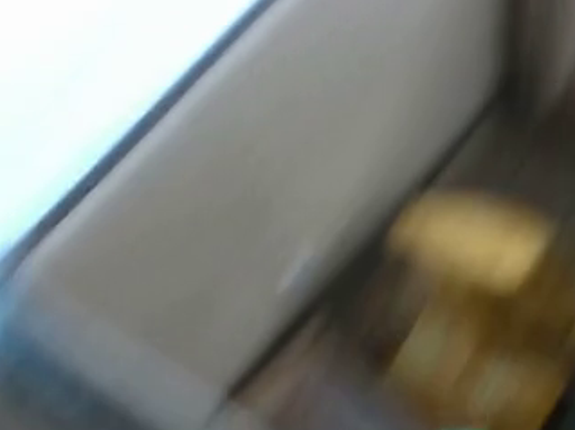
What's the camera depth reading for point <491, 171>? (Unit: millimetres) Roughly is fine. Leave out the unit.
638

Estimate the camera's range to point <173, 340>. (Unit: millimetres) Roughly is fine. Leave out the unit.
496

How much is the distance from point <283, 268> to point <291, 139>? (Unit: millimetres) Roughly is fine. Leave out the unit.
78

Distance of point <56, 274> relative to point <249, 241>? (Unit: millimetres) Roughly is fine. Leave out the unit.
120

